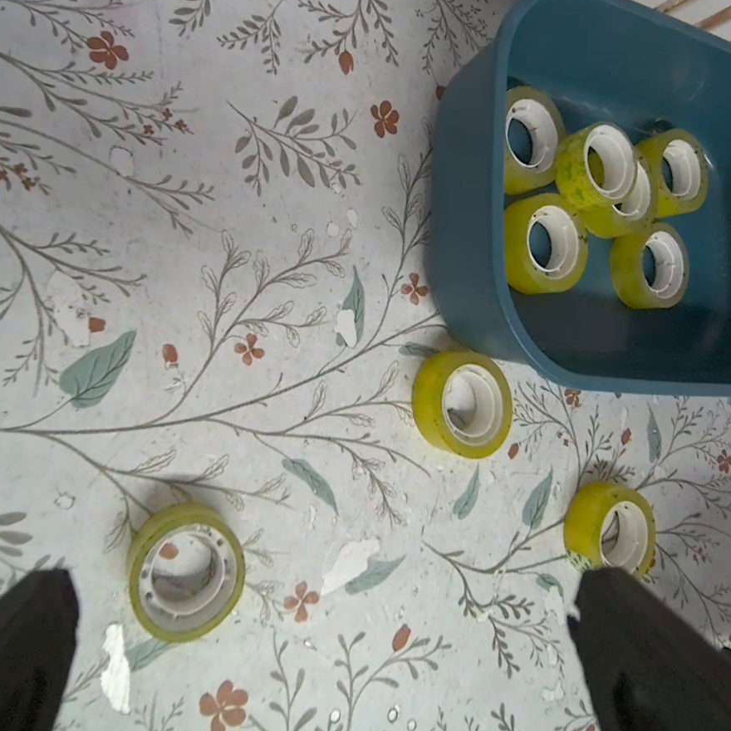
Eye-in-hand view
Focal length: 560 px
### Spin the picture half a turn in its own plane. Which side of the yellow roll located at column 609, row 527 is the tape on then, right or left?
Right.

### To keep a tool well away from the yellow roll, on which side of the tape should it wait, right or left in the image?
Left.

